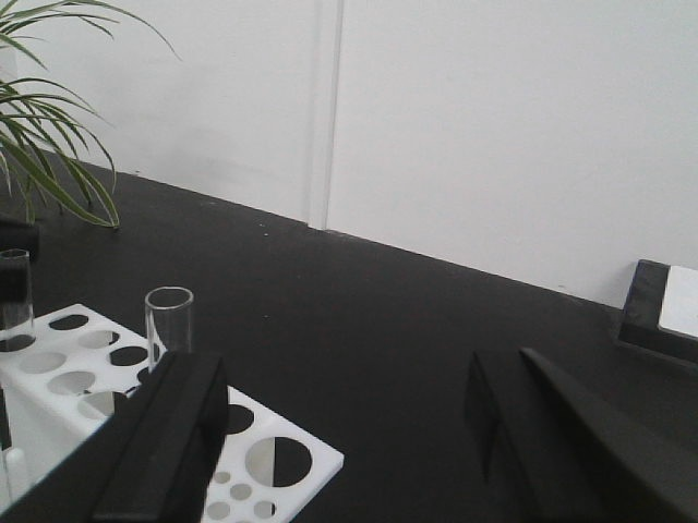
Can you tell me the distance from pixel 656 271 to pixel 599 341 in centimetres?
11.1

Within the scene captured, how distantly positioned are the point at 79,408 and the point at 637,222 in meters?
0.597

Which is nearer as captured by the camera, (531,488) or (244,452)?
(531,488)

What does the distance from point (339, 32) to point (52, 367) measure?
0.576 meters

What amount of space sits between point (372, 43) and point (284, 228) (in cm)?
29.6

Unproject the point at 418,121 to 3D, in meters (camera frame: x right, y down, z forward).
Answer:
(0.093, -0.163, 0.716)

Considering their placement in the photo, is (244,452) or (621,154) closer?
(244,452)

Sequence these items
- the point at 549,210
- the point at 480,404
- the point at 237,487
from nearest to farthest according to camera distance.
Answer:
the point at 480,404, the point at 237,487, the point at 549,210

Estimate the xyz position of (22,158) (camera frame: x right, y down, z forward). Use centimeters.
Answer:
(-43.6, -11.3, 72.1)

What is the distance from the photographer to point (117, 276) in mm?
620

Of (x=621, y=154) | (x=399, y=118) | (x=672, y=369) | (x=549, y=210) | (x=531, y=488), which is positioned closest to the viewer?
(x=531, y=488)

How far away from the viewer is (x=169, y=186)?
3.159 ft

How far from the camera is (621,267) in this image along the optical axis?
647 mm

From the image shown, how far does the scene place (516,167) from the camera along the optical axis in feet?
2.204

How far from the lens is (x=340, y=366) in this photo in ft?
1.613

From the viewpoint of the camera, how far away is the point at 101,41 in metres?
0.954

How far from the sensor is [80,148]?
1.066 m

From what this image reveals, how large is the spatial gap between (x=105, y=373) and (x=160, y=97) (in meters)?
0.728

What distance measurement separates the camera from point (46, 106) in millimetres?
701

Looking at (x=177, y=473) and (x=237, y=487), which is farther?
(x=237, y=487)

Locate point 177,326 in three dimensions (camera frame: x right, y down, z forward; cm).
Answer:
(-6.7, 3.3, 21.0)

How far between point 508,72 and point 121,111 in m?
0.693

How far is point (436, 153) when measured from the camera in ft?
2.351
